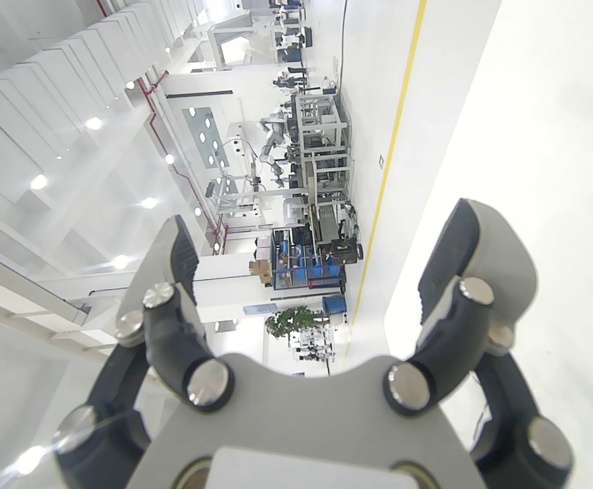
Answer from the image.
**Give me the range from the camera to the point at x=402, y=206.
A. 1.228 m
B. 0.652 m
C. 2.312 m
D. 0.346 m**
C

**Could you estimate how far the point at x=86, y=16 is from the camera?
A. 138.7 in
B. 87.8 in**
A

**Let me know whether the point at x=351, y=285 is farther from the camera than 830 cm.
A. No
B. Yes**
A

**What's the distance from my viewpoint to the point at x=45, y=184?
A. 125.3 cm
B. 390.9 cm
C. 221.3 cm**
B

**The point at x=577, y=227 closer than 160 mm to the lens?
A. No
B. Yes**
A

